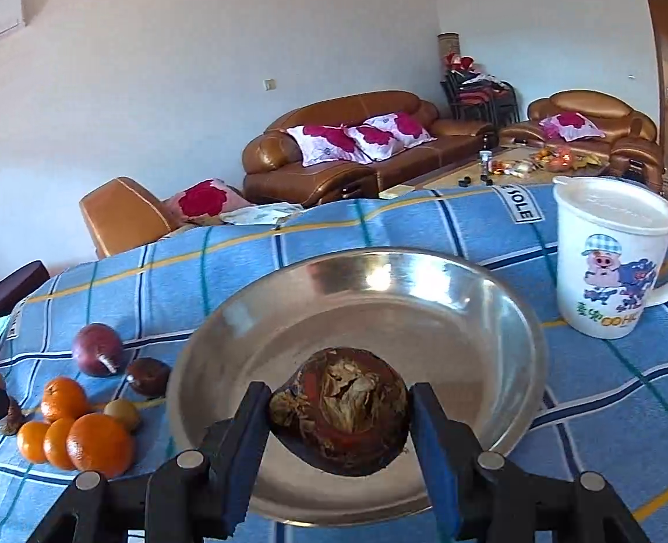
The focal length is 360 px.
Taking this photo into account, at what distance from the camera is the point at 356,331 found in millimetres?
272

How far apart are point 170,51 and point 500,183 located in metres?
2.315

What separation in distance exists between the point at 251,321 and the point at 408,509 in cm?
19.9

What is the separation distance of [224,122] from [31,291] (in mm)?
1774

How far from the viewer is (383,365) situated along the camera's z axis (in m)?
0.109

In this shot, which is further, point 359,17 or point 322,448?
point 359,17

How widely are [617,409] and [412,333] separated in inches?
6.19

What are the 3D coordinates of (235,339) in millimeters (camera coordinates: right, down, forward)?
(-76, 52, 266)

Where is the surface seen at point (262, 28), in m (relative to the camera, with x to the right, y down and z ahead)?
(-0.577, -1.985, 2.377)

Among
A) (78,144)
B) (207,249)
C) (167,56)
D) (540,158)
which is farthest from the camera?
(167,56)

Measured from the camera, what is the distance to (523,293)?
0.269 metres

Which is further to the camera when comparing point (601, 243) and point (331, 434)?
point (601, 243)

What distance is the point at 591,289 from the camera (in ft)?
0.645

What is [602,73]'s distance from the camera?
2436 mm

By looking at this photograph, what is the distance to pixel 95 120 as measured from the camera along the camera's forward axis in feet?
6.028

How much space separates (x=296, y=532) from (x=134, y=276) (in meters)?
0.305

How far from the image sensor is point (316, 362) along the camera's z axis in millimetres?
112

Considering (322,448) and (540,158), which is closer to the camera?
(322,448)

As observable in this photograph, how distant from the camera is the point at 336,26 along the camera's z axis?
9.092 ft

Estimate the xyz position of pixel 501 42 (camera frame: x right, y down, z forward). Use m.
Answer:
(1.876, -2.645, 3.135)

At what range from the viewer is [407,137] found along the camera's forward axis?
8.789 ft

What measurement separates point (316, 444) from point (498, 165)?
188.0cm

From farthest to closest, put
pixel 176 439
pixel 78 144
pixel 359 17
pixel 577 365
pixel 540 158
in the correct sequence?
pixel 359 17 → pixel 78 144 → pixel 540 158 → pixel 577 365 → pixel 176 439
